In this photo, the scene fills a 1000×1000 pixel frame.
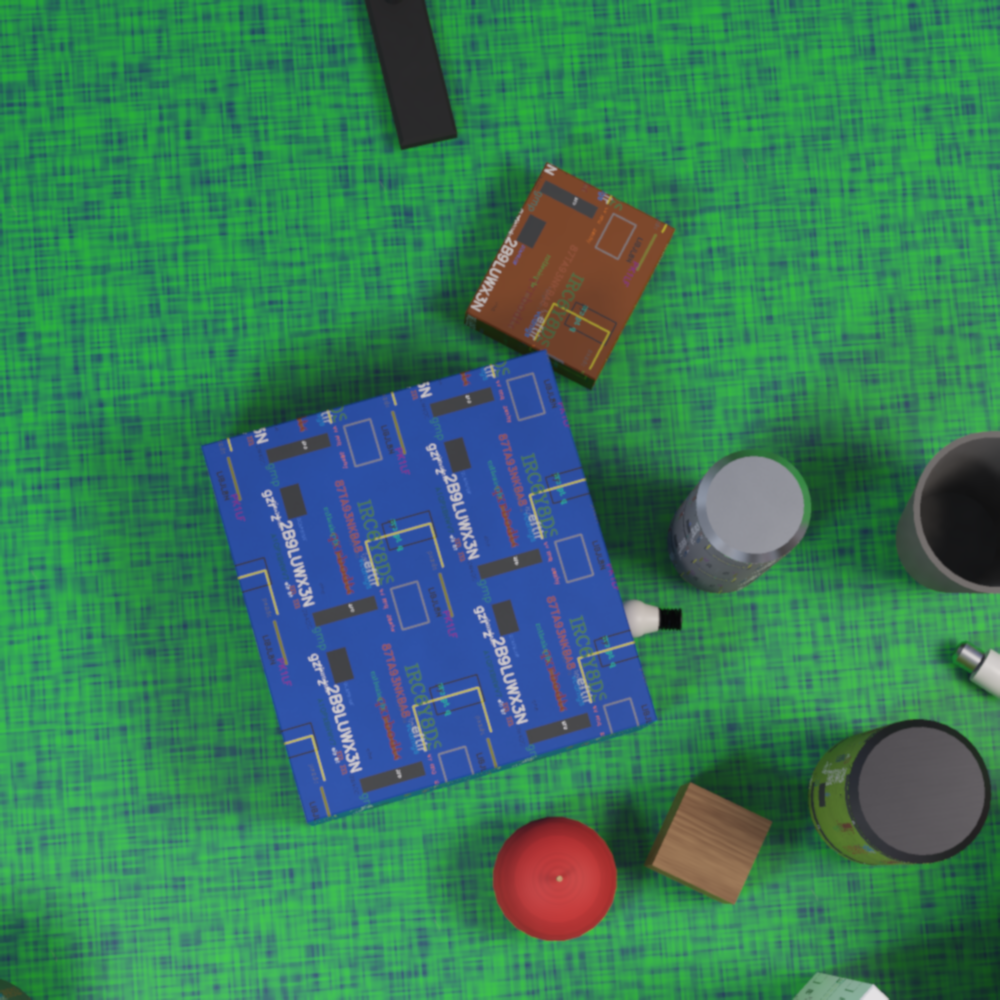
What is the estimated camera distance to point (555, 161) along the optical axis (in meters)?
1.334

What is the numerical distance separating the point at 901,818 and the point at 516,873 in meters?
0.188

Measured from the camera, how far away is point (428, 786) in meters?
1.200

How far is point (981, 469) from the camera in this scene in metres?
1.269

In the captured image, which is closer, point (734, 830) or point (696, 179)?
point (734, 830)

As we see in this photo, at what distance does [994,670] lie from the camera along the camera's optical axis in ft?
4.219

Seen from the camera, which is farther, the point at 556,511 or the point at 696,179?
the point at 696,179

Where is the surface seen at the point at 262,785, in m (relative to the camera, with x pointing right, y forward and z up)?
(-0.118, 1.281, -0.142)

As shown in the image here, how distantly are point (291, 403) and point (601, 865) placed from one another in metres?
0.283

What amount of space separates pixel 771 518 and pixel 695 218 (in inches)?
8.72

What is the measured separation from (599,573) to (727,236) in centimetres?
21.8

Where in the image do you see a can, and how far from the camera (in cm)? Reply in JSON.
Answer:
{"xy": [900, 794], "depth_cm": 117.1}

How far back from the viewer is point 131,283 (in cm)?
131.5

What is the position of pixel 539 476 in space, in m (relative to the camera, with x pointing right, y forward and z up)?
(0.019, 1.223, 0.011)

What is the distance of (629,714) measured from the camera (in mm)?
1208

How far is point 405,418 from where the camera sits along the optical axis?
4.017 feet

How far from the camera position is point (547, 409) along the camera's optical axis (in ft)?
4.028
